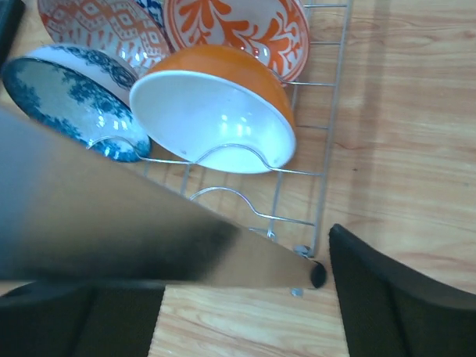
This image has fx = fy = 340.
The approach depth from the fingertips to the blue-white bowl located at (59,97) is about 17 centimetres.
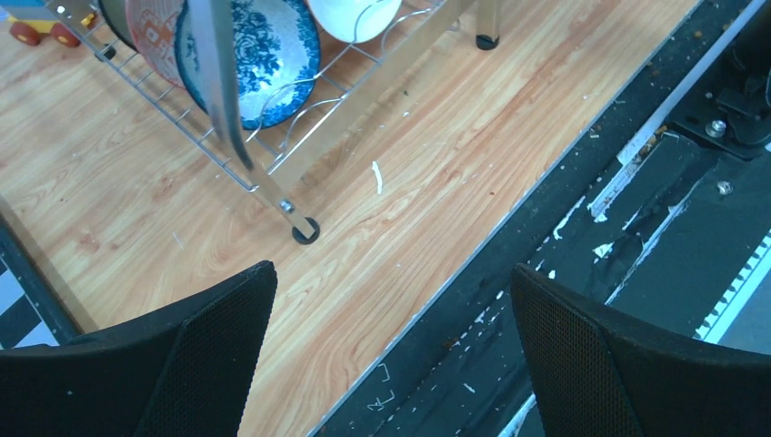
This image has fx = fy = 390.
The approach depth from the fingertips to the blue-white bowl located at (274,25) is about 26 centimetres.
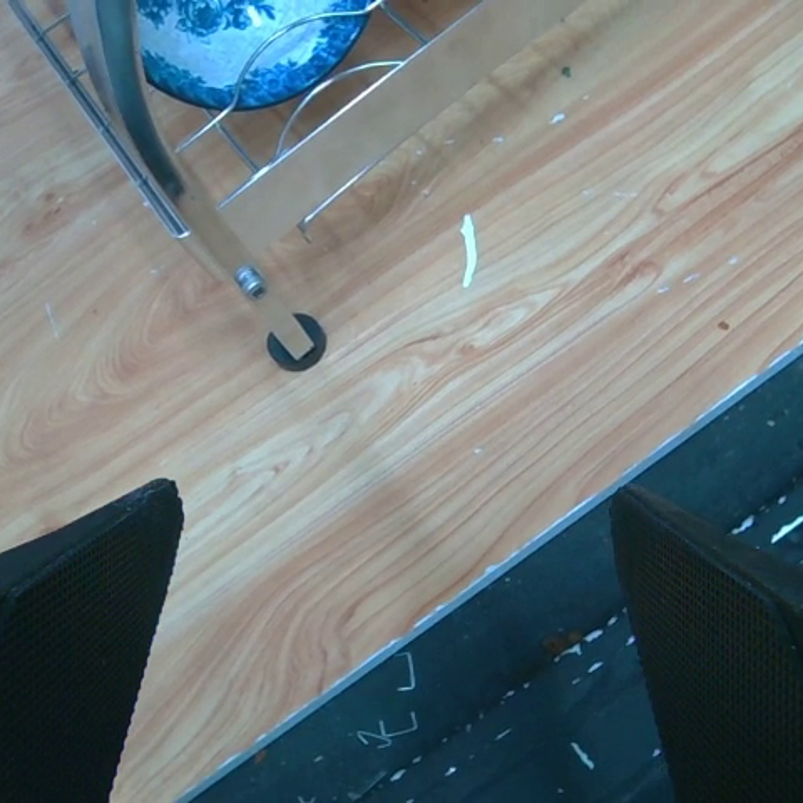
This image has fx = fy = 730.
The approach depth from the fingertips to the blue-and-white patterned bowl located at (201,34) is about 23 centimetres.
